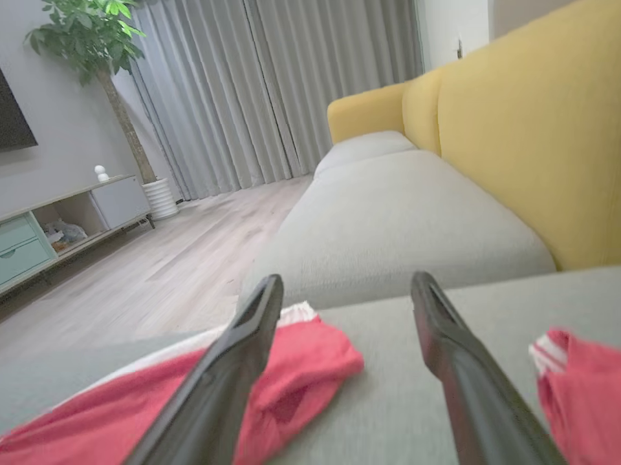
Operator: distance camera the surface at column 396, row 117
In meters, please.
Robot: 2.48m.
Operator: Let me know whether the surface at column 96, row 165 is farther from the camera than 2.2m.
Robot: Yes.
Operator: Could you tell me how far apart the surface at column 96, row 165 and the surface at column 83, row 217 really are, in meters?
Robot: 0.66m.
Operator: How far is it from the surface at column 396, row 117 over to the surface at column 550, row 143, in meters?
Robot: 2.14m.
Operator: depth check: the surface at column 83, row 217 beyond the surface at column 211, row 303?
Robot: Yes.
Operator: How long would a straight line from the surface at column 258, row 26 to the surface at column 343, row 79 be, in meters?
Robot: 0.95m.
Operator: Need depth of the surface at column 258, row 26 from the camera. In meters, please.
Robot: 3.27m.
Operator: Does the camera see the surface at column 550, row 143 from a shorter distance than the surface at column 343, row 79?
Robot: Yes.
